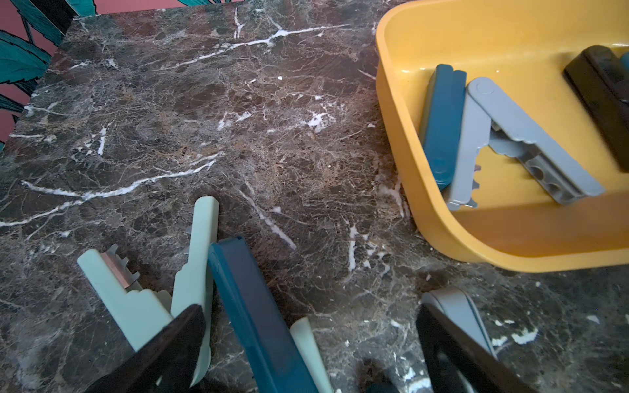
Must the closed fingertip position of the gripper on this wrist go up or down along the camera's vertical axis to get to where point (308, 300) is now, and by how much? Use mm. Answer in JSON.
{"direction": "down", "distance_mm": 40}

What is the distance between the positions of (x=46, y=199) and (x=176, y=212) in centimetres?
15.5

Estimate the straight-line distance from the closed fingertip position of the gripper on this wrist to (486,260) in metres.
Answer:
0.11

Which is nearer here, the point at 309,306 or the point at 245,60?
the point at 309,306

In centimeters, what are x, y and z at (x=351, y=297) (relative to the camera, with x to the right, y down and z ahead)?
(3.7, 8.7, 19.2)

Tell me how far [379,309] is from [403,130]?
13.9 centimetres

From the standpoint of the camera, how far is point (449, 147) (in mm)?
208

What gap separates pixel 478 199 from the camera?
21.5cm

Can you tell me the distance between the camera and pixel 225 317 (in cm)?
19.1

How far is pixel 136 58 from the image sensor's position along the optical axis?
1.070ft

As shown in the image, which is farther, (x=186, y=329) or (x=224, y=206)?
(x=224, y=206)

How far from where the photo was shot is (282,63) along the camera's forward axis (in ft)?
1.00

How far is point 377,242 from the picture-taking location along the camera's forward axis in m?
0.21

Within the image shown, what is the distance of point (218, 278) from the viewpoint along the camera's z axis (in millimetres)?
174

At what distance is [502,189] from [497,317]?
11.1 centimetres

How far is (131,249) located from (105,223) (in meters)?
0.04

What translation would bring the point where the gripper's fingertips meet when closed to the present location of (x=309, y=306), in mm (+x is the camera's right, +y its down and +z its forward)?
(0, 44, 95)

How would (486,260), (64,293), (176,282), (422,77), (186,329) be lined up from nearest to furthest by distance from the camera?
(186,329) → (486,260) → (176,282) → (64,293) → (422,77)

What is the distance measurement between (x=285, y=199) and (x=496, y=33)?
0.30 metres

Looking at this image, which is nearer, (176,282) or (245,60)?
(176,282)

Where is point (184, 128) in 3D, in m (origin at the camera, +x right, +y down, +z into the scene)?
(-0.153, -0.071, 0.272)

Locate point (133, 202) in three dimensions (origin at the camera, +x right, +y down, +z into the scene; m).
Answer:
(-0.188, 0.012, 0.238)

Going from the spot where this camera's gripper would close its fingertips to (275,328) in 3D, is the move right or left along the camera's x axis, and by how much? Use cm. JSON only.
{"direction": "left", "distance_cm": 2.3}

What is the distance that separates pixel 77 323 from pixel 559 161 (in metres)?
0.45

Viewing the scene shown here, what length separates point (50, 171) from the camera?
0.26m

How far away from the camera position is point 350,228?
0.21 m

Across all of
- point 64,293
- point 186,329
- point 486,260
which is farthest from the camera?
point 64,293
